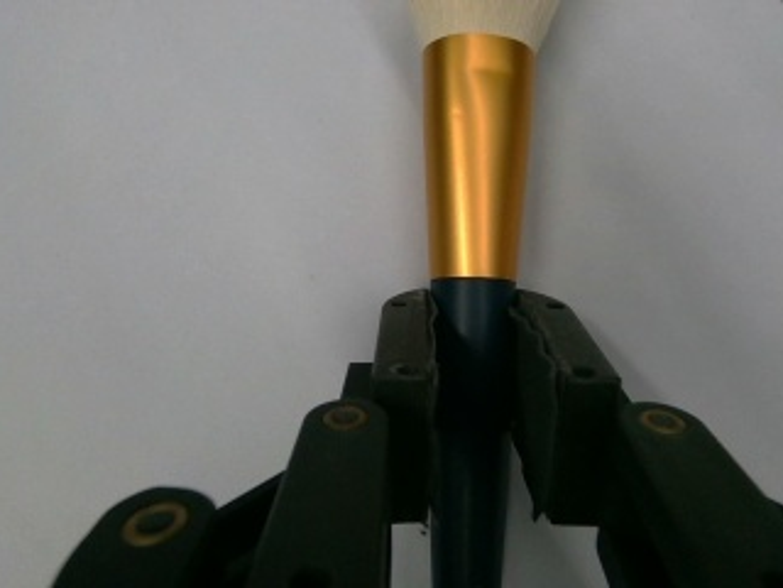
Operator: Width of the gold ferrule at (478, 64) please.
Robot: 16 millimeters
